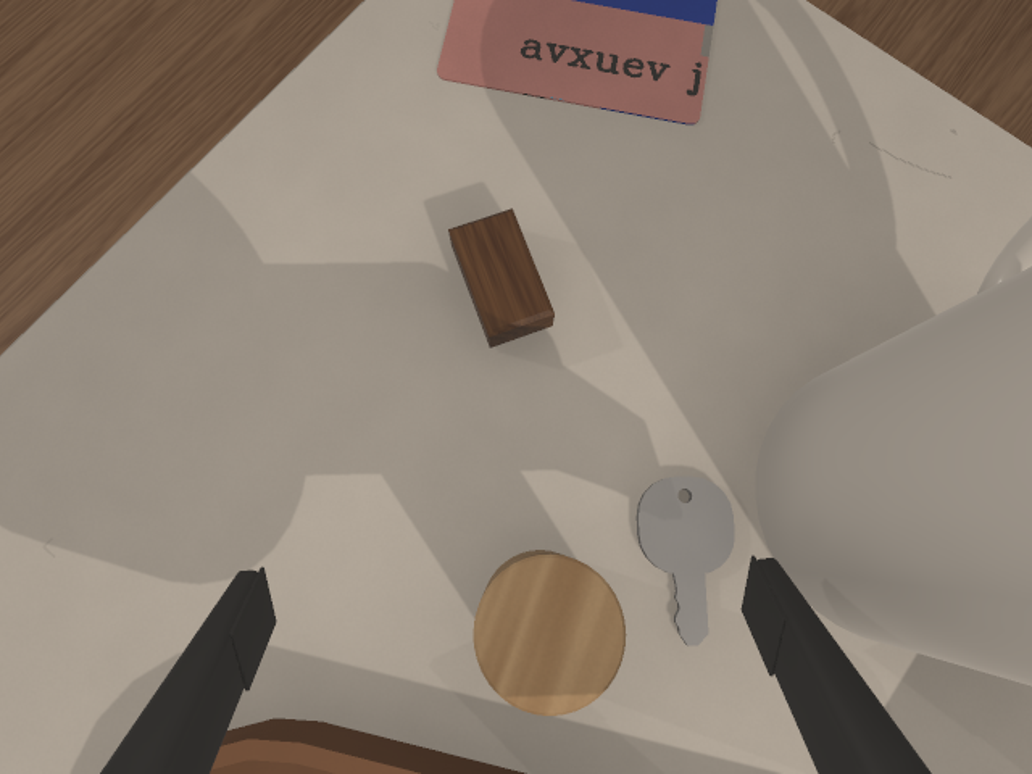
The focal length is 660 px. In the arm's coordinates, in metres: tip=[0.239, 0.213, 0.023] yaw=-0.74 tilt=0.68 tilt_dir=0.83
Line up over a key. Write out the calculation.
Key: at (686, 544)
Going straight down, the gripper lands at: (510, 580)
Offset right in the image ≈ 0.048 m
Offset up in the image ≈ 0.008 m
Image right, in the arm's axes = (cos(yaw), sin(yaw)) = (cos(-0.74), sin(-0.74)) = (0.738, -0.674)
Image up, in the arm's axes = (-sin(yaw), cos(yaw)) = (0.674, 0.738)
Move = offset right · image right + offset up · image up = 0.048 · (0.738, -0.674) + 0.008 · (0.674, 0.738) = (0.041, -0.026) m
Goal = tip + move = (0.239, 0.213) + (0.041, -0.026) = (0.280, 0.187) m
Length of the move = √(0.041² + (-0.026)²) = 0.049 m
Already lined up (within 0.02 m)? 0.049 ≥ 0.02, so no
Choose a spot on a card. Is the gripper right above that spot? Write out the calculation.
Card: at (586, 52)
Going straight down, the gripper lands at: (510, 580)
Offset right in the image ≈ 0.027 m
Offset up in the image ≈ 0.165 m
Image right, in the arm's axes = (cos(yaw), sin(yaw)) = (cos(-0.74), sin(-0.74)) = (0.738, -0.674)
Image up, in the arm's axes = (-sin(yaw), cos(yaw)) = (0.674, 0.738)
Move = offset right · image right + offset up · image up = 0.027 · (0.738, -0.674) + 0.165 · (0.674, 0.738) = (0.131, 0.104) m
Goal = tip + move = (0.239, 0.213) + (0.131, 0.104) = (0.370, 0.317) m
Length of the move = √(0.131² + 0.104²) = 0.167 m
Lined up (within 0.02 m)? 0.167 ≥ 0.02, so no
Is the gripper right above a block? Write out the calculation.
Block: at (502, 278)
Going straight down, the gripper lands at: (510, 580)
Offset right in the image ≈ -0.002 m
Offset up in the image ≈ 0.082 m
Image right, in the arm's axes = (cos(yaw), sin(yaw)) = (cos(-0.74), sin(-0.74)) = (0.738, -0.674)
Image up, in the arm's axes = (-sin(yaw), cos(yaw)) = (0.674, 0.738)
Move = offset right · image right + offset up · image up = -0.002 · (0.738, -0.674) + 0.082 · (0.674, 0.738) = (0.054, 0.062) m
Goal = tip + move = (0.239, 0.213) + (0.054, 0.062) = (0.293, 0.275) m
Length of the move = √(0.054² + 0.062²) = 0.082 m
Lined up (within 0.02 m)? 0.082 ≥ 0.02, so no
